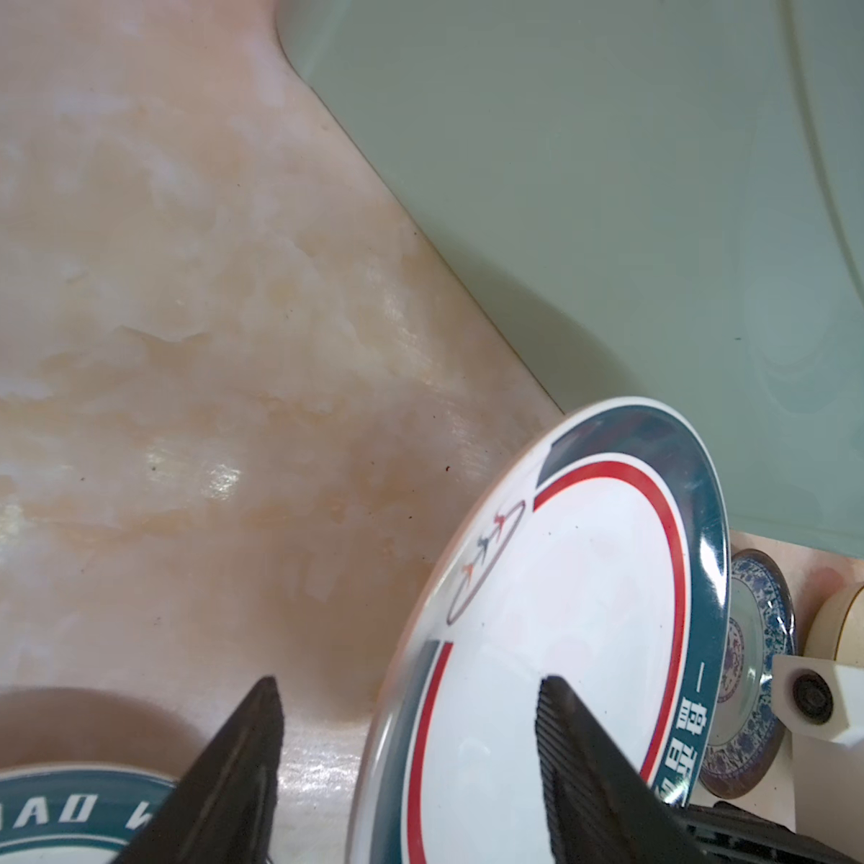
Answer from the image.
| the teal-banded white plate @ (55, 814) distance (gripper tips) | 4.9 in |
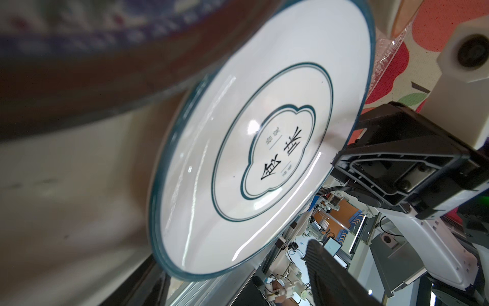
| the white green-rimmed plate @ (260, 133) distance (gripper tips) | 2.4 in |
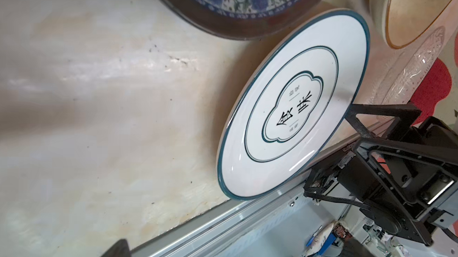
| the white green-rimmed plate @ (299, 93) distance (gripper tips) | 5.7 in |
